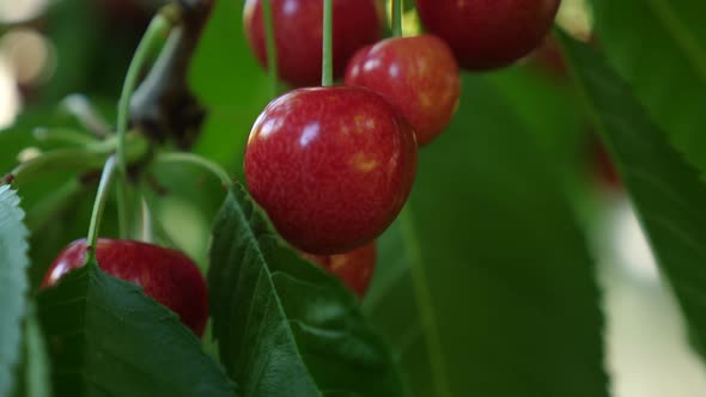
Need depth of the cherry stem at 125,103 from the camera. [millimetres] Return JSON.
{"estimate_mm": 211}
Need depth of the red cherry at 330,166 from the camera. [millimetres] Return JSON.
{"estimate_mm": 171}
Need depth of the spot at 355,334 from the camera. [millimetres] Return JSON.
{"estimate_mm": 182}
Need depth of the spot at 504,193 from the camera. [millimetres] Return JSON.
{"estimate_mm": 280}
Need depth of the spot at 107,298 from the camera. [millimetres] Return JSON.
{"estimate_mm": 172}
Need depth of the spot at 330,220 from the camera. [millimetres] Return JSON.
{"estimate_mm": 172}
